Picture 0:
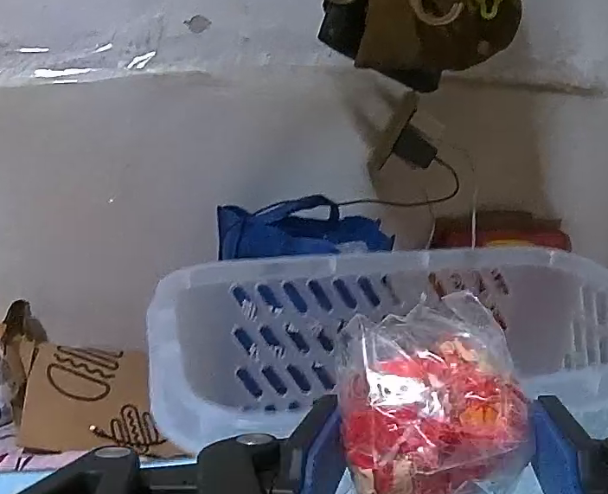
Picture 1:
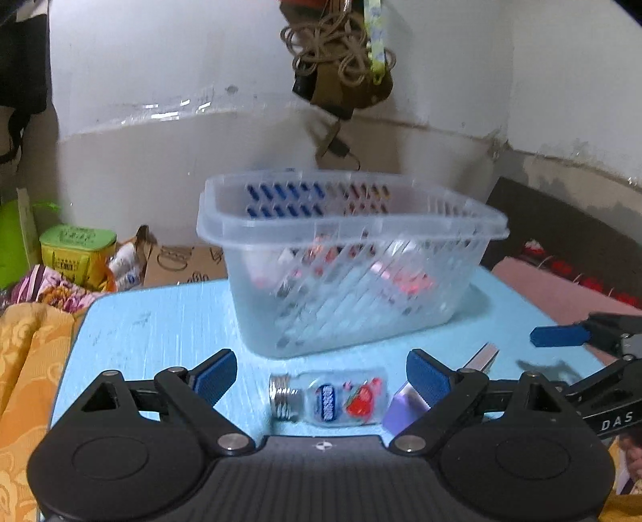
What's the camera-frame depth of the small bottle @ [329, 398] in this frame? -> 18.8 centimetres.
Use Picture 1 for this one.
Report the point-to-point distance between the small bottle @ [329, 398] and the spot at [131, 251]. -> 91.4 centimetres.
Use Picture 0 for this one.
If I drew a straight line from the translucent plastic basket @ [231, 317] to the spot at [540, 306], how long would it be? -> 21.7 centimetres.
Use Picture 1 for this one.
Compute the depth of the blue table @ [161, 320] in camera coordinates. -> 28.1 centimetres.
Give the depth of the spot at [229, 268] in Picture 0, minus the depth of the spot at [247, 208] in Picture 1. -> 6.3 centimetres.
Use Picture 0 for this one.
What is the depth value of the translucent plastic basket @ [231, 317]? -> 39.5 centimetres.
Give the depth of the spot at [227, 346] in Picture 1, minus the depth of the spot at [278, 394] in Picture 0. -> -14.8 centimetres.
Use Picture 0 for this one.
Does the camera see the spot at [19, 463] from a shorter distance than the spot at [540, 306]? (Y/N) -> N.
